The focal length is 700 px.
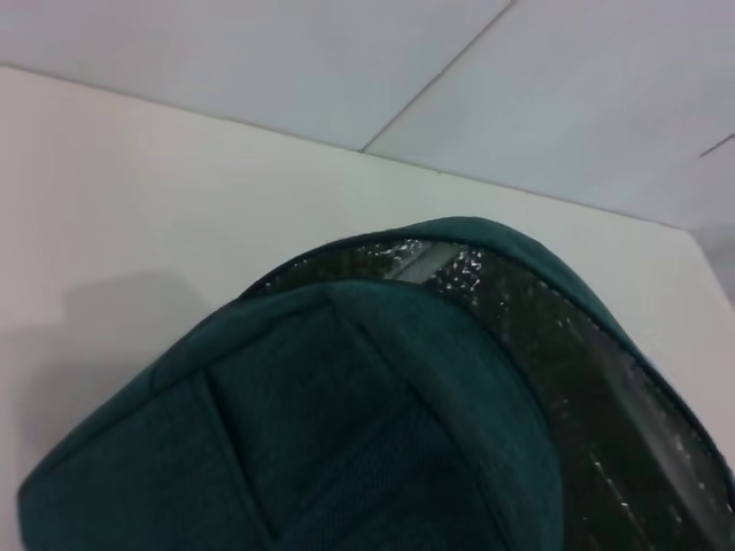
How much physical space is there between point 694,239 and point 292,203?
64.3cm

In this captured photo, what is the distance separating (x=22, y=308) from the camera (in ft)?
1.032

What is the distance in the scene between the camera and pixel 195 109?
43.5cm

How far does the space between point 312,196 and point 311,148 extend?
4.4 cm

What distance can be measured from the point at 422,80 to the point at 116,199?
0.692 ft

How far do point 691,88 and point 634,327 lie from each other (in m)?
0.229

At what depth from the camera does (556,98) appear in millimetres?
527

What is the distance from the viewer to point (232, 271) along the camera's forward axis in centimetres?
40.1

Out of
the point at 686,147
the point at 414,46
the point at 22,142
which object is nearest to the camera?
the point at 22,142

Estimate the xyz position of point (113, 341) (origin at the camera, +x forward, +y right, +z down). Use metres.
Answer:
(0.335, -0.117, 0.030)

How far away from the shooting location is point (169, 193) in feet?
1.311

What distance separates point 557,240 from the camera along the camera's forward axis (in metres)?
0.661

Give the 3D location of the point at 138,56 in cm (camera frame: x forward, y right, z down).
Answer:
(38.2, -12.0, -12.0)

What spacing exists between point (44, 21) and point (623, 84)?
1.314 feet

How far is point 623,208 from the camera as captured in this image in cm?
76.5

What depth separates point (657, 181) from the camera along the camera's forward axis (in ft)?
2.369

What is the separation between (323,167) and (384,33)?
0.113m

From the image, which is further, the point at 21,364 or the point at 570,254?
the point at 570,254

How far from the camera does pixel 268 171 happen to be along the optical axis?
0.459 m

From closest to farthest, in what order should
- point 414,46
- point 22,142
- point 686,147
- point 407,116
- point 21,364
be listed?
point 21,364 → point 22,142 → point 414,46 → point 407,116 → point 686,147

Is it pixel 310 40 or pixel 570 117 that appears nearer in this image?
pixel 310 40

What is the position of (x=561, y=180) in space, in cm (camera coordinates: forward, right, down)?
(66.0, 18.9, -9.2)

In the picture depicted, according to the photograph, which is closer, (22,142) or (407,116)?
(22,142)
